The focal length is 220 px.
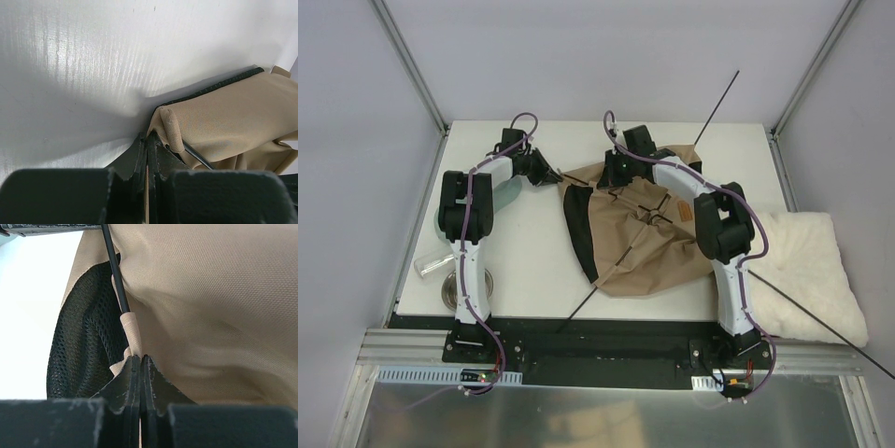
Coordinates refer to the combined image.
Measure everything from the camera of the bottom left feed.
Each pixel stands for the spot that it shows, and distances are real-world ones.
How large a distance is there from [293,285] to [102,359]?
144 mm

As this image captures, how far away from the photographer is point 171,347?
180 millimetres

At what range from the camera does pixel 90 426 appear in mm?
32

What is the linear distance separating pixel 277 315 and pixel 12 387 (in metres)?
0.391

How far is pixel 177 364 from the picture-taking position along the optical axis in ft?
0.593

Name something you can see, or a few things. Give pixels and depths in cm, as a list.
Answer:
- tan sleeve strip (131, 334): 14.6 cm
- thin pole (113, 263): 17.2 cm

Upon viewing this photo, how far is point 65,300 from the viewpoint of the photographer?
19.7 cm

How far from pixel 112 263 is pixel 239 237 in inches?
3.60

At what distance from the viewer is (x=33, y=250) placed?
28.0 cm

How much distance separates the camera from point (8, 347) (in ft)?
1.139

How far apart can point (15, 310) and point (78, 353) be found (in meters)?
0.192

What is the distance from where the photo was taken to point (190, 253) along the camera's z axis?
14.2cm

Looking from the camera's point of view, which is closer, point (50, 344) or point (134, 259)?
point (134, 259)

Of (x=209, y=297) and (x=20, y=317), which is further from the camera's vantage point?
(x=20, y=317)

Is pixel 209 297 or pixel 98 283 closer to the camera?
pixel 209 297

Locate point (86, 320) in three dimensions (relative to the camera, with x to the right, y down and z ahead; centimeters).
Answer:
(-5.3, -1.3, 18.9)

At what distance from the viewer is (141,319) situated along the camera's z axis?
0.177 metres

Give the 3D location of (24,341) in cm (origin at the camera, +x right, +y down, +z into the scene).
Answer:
(-18.2, 0.8, 32.1)
